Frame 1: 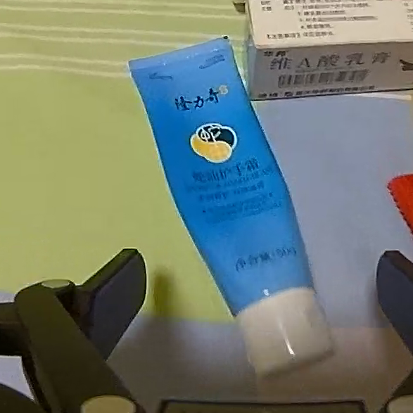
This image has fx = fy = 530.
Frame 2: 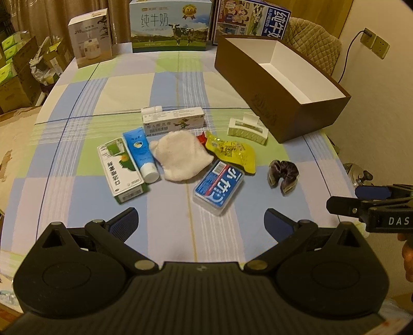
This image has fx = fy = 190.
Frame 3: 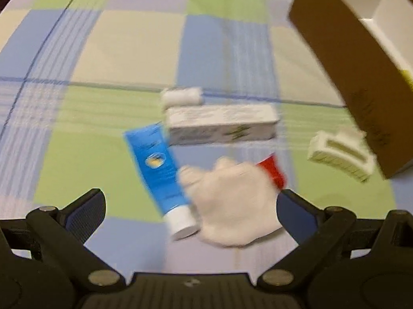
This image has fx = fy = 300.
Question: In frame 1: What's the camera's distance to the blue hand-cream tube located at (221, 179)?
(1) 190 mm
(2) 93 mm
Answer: 1

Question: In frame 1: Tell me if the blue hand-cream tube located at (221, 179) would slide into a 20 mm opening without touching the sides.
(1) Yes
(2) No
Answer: 2

